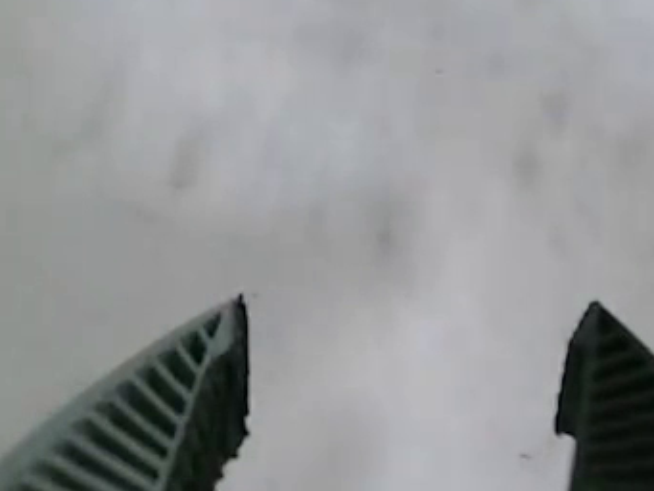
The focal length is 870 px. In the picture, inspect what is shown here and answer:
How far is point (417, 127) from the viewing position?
0.507ft

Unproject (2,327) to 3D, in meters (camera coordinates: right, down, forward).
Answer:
(-0.060, 0.015, 0.161)

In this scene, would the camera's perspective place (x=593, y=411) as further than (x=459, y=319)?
No

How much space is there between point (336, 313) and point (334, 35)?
50 millimetres

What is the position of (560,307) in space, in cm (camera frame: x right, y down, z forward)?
(3.9, 1.0, 15.2)

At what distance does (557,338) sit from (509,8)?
0.058 metres

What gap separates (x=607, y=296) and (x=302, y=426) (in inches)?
2.22

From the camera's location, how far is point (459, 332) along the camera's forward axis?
153 millimetres

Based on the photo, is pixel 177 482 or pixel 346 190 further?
pixel 346 190

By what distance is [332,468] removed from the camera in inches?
6.09

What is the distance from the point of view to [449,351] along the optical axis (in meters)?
0.153

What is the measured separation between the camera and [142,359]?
0.111m

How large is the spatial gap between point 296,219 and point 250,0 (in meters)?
0.042

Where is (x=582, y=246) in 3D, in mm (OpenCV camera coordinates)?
(43, 0, 152)

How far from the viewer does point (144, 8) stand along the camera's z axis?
15.9cm

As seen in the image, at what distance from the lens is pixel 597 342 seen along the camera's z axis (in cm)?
11.6

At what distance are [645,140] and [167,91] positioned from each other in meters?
0.085

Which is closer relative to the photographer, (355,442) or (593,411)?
(593,411)

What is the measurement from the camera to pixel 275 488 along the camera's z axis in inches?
6.12

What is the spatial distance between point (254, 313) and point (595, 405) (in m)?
0.067

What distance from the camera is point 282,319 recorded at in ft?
0.511
